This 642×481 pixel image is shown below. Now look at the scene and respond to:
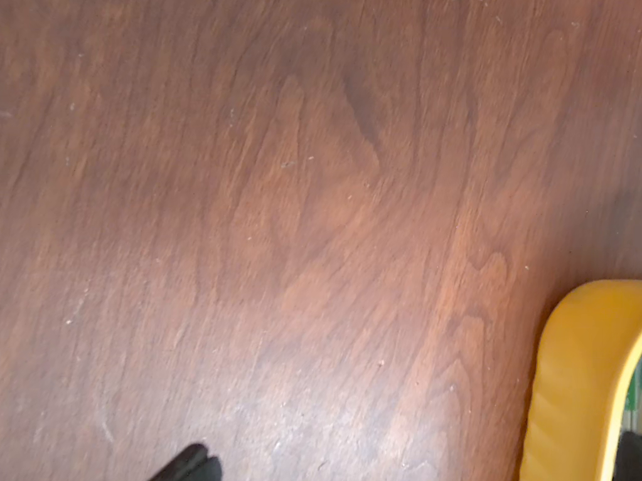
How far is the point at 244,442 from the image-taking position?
0.196m

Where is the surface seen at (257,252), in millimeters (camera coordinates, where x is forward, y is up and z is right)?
(183, -4, -23)

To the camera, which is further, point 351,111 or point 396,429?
point 396,429

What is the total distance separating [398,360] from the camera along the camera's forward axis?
0.670 feet

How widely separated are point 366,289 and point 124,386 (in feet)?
0.315

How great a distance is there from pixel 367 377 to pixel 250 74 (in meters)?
0.133

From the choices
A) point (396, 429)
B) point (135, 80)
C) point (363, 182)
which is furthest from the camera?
point (396, 429)

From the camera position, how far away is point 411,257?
196 millimetres

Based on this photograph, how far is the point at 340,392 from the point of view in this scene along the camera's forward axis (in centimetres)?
20.1

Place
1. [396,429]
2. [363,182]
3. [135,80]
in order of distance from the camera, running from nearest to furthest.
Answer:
[135,80]
[363,182]
[396,429]

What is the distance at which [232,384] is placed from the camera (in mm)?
190

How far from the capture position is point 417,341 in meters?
0.204

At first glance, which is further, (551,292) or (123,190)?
(551,292)

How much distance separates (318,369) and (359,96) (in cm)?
11.3

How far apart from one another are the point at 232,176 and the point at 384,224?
2.59 inches

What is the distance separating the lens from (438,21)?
18.0 centimetres

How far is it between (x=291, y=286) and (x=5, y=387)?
9.6cm

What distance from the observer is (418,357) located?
0.206m

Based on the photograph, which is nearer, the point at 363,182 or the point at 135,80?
the point at 135,80

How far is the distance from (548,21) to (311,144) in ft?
0.446

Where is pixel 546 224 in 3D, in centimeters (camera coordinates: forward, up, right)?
(20.8, 0.7, 12.2)

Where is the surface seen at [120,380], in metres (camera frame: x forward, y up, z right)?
(0.182, -0.047, -0.070)

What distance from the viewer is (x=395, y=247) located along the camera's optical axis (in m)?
0.194
